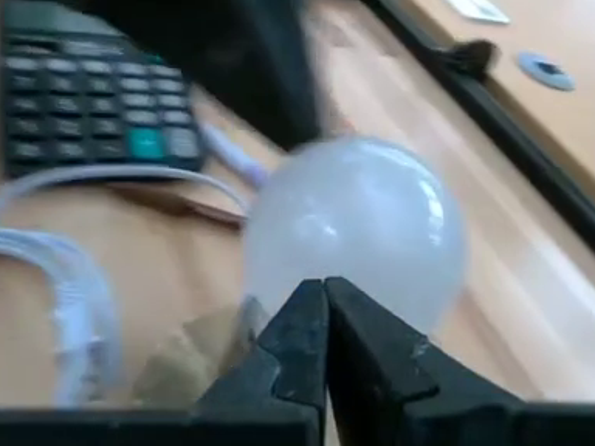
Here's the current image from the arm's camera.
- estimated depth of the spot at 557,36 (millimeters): 720
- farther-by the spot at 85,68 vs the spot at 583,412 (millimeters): 280
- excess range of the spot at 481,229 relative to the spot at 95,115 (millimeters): 71
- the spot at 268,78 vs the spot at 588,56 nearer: spot at 268,78
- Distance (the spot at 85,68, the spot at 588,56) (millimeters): 664
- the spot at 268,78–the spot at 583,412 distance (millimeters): 115
